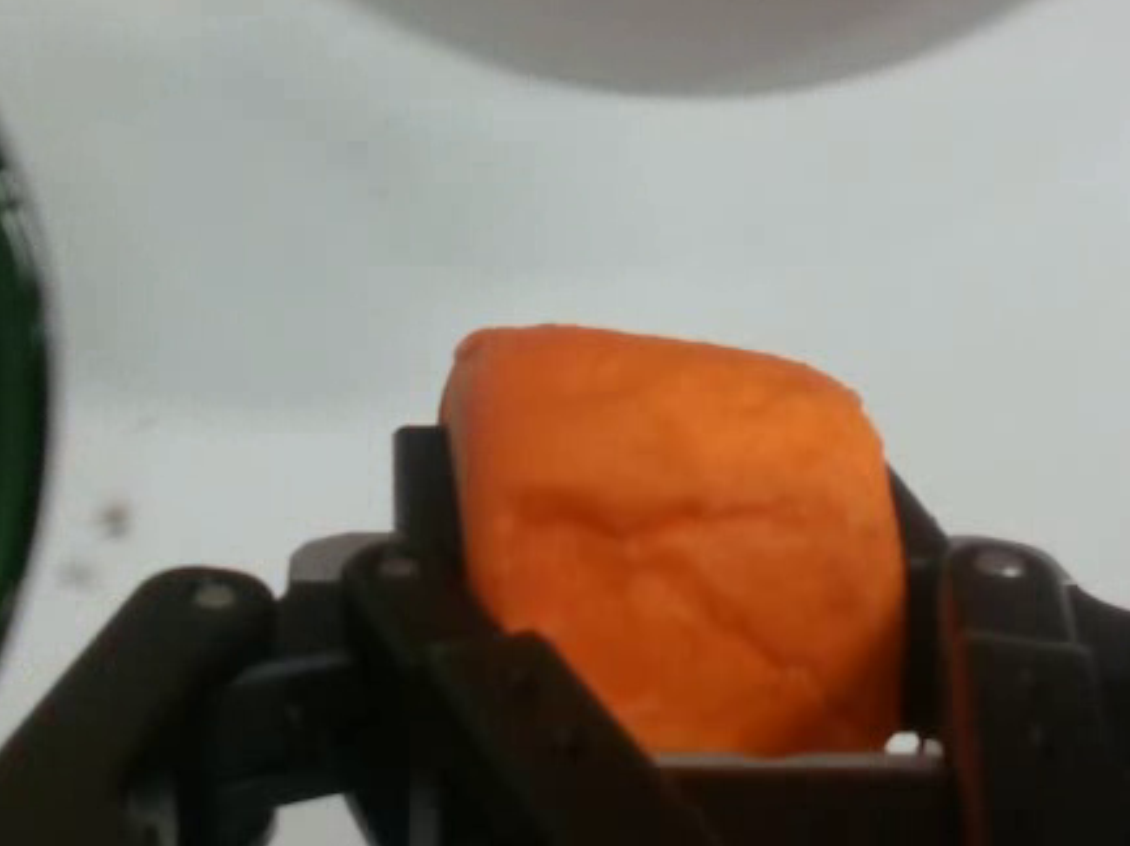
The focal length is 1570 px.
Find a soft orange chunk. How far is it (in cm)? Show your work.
Pixel: (677, 544)
Edges: (462, 535), (903, 546)
Span in pixels = √((903 − 462)² + (546 − 535)²) = 441 px
Actual span ≈ 3.9 cm
Depth = focal length × actual span / span in pixels = 1570 × 3.9 / 441 = 13.9 cm
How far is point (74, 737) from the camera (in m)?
0.109
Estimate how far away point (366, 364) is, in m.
0.303
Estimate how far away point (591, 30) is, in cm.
31.5
